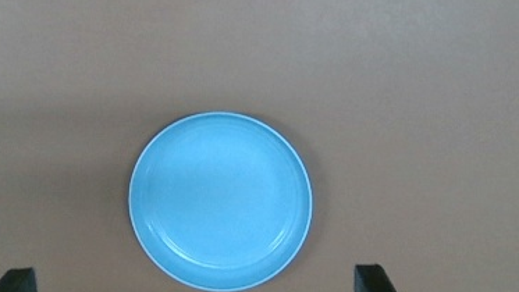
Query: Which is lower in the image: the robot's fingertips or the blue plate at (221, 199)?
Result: the robot's fingertips
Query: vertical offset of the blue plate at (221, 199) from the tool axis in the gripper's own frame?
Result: down 125 millimeters
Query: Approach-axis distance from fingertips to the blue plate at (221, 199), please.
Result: ~420 millimeters
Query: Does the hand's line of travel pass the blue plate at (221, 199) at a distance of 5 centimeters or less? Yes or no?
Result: no
